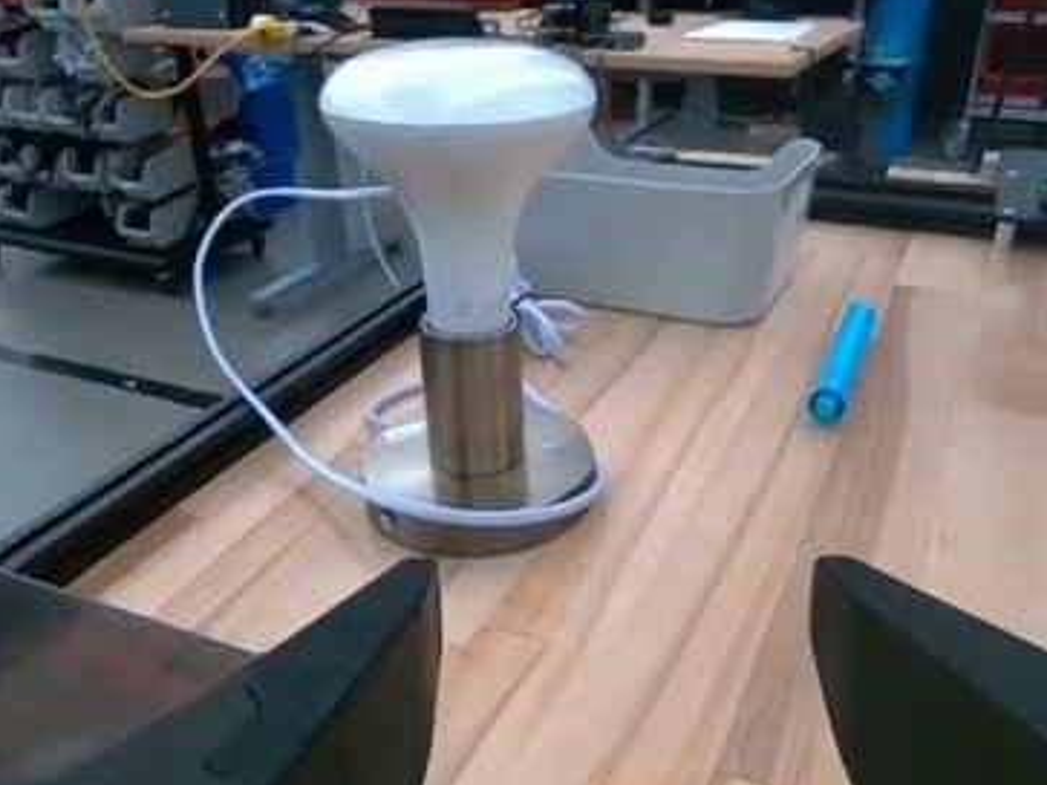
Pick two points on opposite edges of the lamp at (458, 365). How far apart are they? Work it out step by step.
Real size: about 18.5 cm
Edges: (458, 41), (458, 552)
Apparent size = 552 - 41 = 511 px
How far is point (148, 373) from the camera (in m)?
2.55
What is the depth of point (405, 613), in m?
0.09
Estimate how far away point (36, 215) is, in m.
3.19
